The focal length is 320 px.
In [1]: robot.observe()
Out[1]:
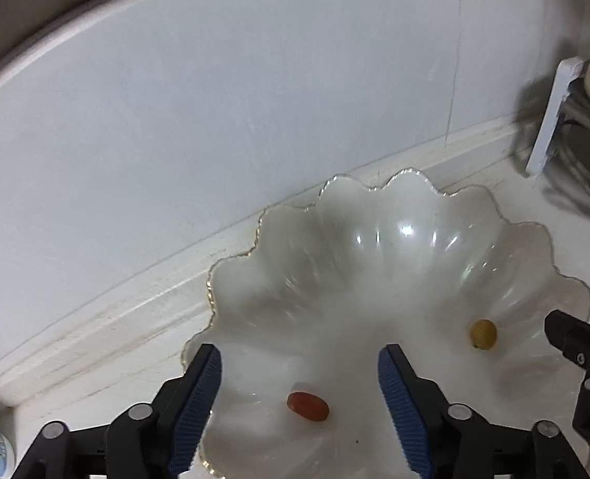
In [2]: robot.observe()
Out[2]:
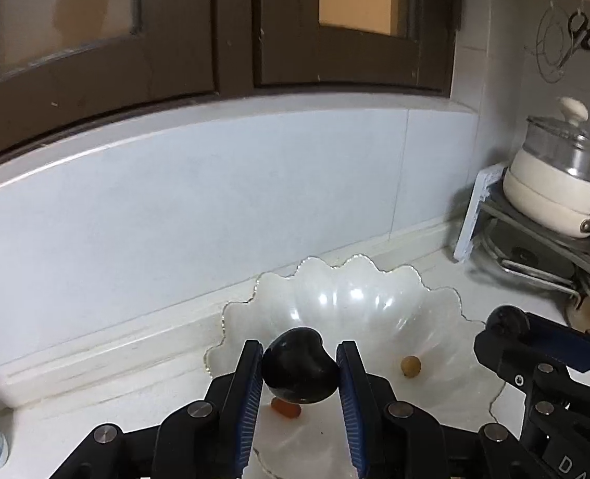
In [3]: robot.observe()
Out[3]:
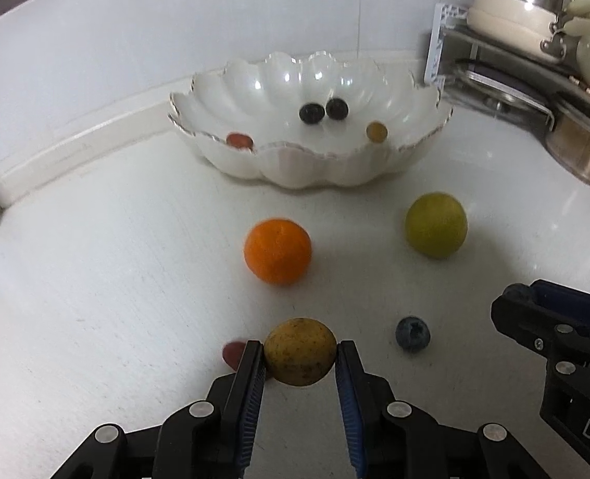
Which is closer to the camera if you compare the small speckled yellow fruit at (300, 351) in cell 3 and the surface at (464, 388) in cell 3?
small speckled yellow fruit at (300, 351) in cell 3
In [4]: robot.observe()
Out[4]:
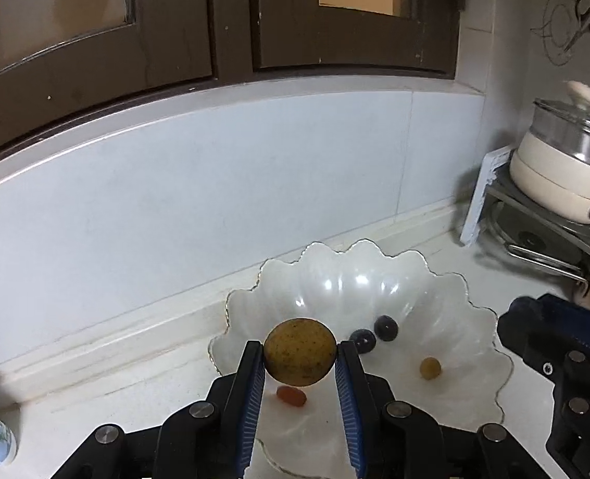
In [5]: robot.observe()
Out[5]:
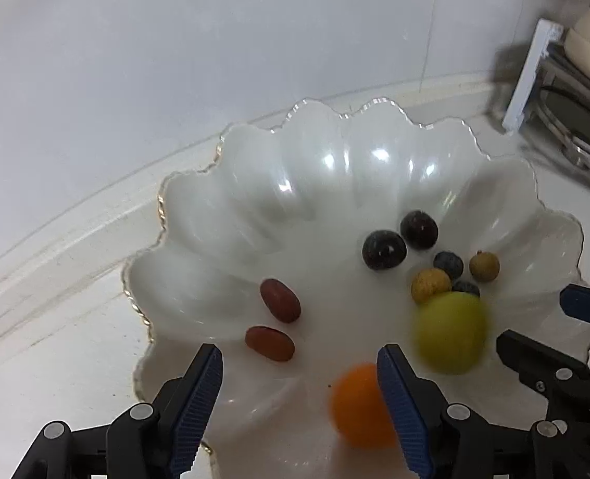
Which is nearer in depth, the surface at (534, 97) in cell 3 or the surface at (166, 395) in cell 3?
surface at (166, 395) in cell 3
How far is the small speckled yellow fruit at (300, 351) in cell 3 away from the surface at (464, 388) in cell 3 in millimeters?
127
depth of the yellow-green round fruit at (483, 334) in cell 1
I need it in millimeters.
205
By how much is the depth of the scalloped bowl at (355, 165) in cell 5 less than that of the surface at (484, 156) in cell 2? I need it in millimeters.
258
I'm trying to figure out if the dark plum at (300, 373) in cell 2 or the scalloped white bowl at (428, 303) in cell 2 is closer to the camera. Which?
dark plum
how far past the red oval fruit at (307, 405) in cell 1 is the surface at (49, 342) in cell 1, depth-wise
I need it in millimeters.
30
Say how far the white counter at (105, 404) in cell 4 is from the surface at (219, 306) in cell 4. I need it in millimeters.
180
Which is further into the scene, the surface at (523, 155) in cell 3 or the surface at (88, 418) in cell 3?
surface at (523, 155) in cell 3
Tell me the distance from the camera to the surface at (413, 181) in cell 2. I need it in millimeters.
438
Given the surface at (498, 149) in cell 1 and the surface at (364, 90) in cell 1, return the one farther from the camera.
surface at (498, 149) in cell 1
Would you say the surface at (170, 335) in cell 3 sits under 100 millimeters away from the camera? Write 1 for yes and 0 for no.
0
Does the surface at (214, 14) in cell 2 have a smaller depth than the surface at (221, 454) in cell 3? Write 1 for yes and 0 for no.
0
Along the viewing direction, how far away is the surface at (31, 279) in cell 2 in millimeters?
229
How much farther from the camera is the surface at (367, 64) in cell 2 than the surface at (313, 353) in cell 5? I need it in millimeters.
196
